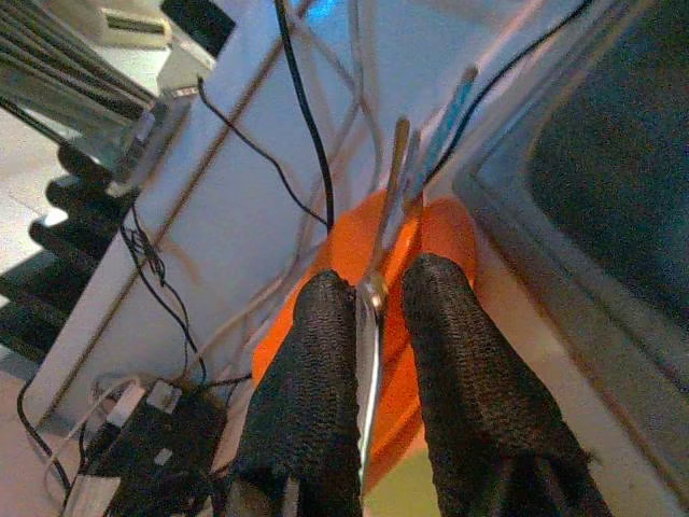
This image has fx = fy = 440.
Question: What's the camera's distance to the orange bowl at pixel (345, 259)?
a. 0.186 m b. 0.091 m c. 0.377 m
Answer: c

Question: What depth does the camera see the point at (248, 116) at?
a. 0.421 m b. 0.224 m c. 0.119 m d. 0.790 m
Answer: a

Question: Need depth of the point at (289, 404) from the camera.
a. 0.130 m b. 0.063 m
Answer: b

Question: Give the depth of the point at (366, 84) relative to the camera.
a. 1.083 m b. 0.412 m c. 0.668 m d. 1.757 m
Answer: b

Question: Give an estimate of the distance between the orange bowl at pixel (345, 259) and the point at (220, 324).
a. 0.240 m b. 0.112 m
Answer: a

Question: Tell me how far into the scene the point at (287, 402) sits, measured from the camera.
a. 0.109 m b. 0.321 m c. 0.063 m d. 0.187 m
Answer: c

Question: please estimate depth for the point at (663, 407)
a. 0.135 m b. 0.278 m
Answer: a

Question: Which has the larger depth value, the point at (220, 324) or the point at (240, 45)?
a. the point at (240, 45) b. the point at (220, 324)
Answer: b

